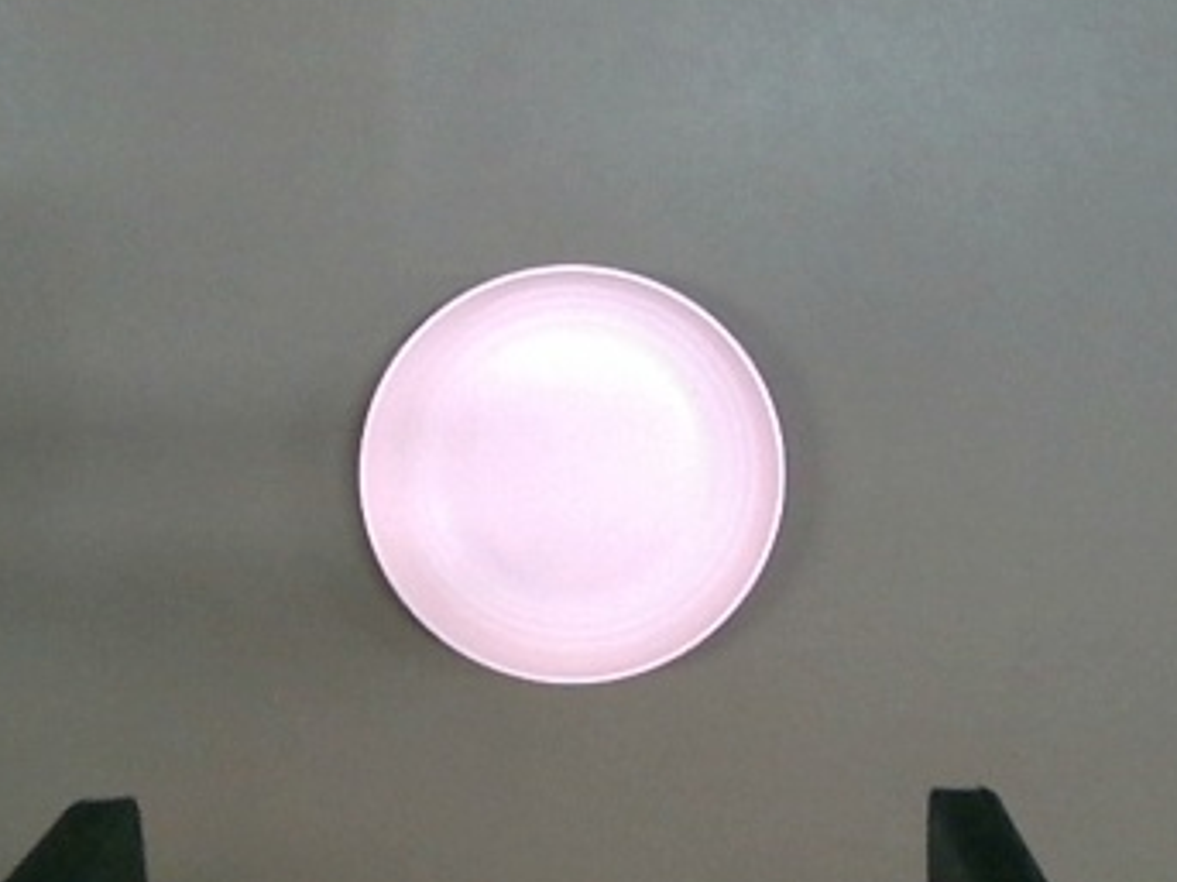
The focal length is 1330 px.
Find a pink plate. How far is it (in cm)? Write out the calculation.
Pixel: (567, 451)
Endpoints: (362, 473), (784, 473)
Size in the image = 784 − 362 = 422 px
Actual size ≈ 19.8 cm
Depth = focal length × actual size ÷ size in the image = 1330 × 19.8 ÷ 422 = 62.4 cm
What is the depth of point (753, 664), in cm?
65.1
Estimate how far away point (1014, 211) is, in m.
0.631
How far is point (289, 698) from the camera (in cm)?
65.1
